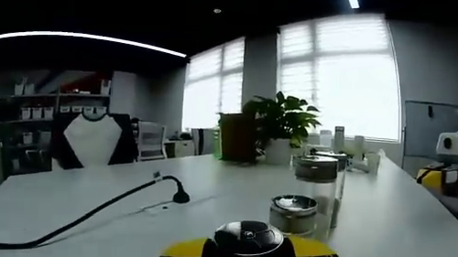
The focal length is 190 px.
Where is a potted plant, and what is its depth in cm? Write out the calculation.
Location: (285, 119)
Endpoints: (249, 100), (302, 143)
Span in the image = sqrt((302 - 249)^2 + (143 - 100)^2) = 68 px
True span: about 34.4 cm
Depth = focal length * true span / span in the image = 190 * 34.4 / 68 = 96.1 cm
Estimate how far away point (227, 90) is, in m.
3.386
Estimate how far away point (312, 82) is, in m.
2.448
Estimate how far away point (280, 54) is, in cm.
269.6
